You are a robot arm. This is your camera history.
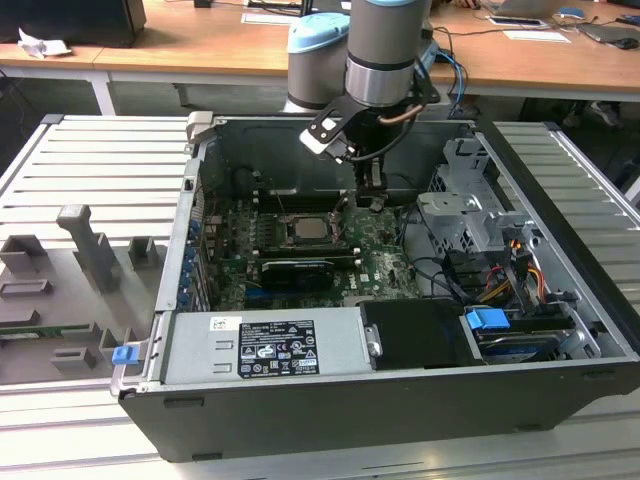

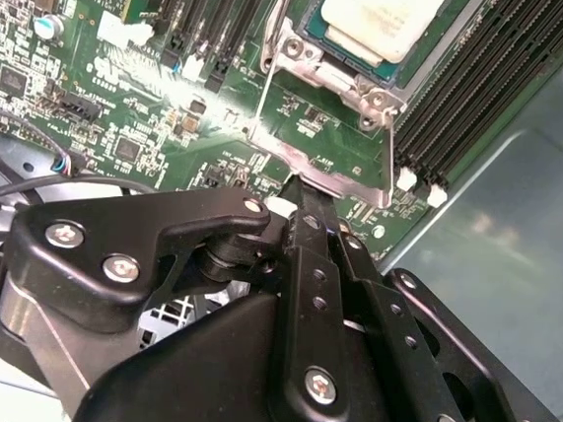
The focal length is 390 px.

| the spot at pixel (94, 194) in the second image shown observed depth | 9.2 inches |
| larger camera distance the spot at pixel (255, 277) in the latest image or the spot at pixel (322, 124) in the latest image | The spot at pixel (322, 124) in the latest image |
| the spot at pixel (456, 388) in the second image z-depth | 3.8 inches |
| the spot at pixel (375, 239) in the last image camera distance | 9.3 inches |
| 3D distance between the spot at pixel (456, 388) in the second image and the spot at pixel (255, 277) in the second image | 2.3 inches |
